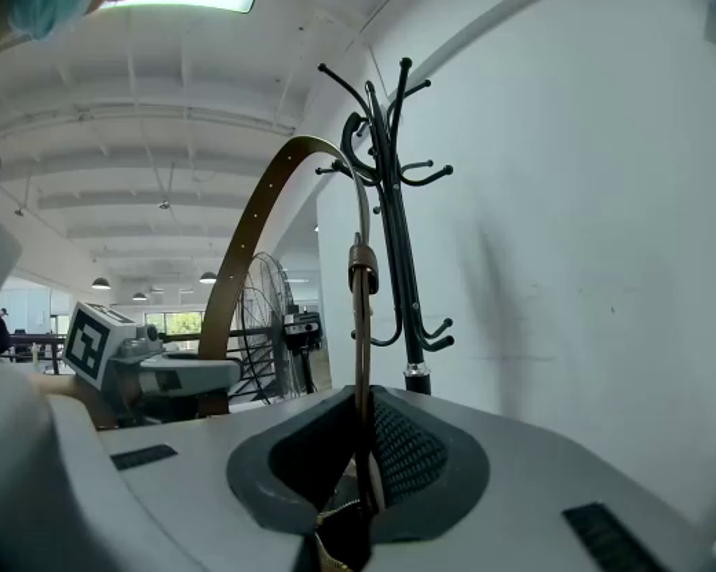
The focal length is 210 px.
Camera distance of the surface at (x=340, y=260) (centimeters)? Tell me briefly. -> Around 137 cm.
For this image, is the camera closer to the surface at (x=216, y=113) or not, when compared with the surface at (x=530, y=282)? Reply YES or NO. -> NO.
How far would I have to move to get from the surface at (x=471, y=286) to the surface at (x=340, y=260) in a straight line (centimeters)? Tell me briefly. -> Around 90 cm, point to point.
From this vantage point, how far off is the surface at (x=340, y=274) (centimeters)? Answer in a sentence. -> It's 138 cm away.
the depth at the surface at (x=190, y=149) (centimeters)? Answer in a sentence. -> Its depth is about 210 cm.
